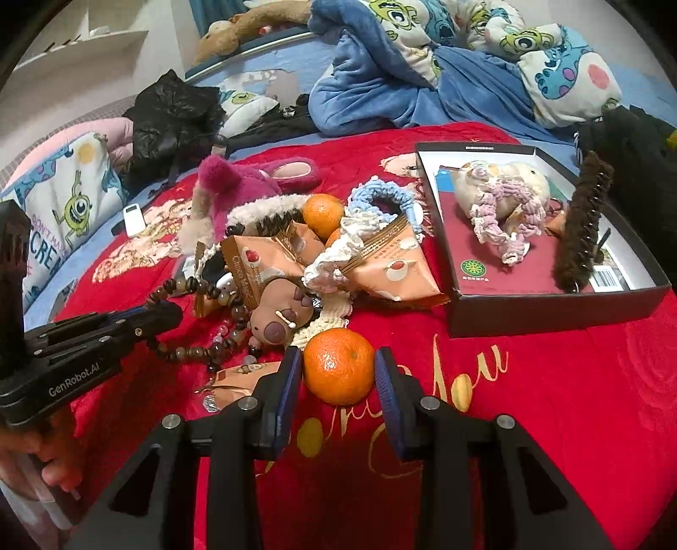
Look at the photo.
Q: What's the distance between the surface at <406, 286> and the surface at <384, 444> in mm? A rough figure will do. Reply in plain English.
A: Straight-line distance, the surface at <406, 286> to the surface at <384, 444>: 86 millimetres.
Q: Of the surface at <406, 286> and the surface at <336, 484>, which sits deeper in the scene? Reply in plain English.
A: Of the pair the surface at <406, 286> and the surface at <336, 484>, the one farther out is the surface at <406, 286>.
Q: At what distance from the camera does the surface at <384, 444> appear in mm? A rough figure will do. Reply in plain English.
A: From the viewpoint of this photo, the surface at <384, 444> is 106 millimetres away.
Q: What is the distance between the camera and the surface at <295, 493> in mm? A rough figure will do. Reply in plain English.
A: The surface at <295, 493> has a depth from the camera of 99 millimetres.
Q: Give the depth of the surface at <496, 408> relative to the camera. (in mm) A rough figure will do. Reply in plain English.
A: In camera coordinates, the surface at <496, 408> has a depth of 104 millimetres.
